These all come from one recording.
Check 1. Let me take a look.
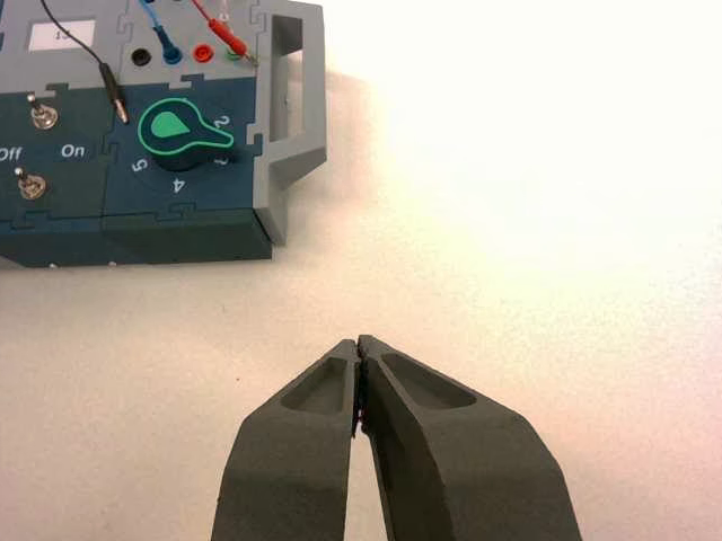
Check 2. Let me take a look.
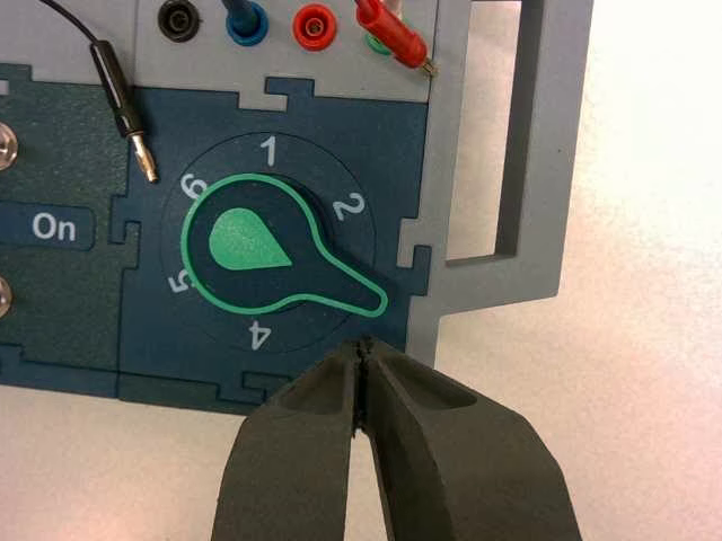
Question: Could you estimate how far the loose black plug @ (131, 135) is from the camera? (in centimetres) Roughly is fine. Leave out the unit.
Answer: 15

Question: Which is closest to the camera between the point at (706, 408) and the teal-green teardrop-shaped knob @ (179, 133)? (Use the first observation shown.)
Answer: teal-green teardrop-shaped knob @ (179, 133)

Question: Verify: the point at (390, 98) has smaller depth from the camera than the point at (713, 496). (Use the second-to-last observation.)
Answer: No.

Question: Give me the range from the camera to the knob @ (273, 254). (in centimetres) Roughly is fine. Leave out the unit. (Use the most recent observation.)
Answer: 14

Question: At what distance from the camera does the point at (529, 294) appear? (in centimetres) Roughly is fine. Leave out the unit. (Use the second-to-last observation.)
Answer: 38

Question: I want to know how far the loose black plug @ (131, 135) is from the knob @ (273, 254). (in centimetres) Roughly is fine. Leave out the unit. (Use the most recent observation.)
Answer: 7

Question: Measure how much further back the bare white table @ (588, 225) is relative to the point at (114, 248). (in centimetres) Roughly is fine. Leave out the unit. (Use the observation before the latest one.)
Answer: 6

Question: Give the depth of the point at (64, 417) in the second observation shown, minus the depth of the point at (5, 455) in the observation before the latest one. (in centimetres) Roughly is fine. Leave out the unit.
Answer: -8

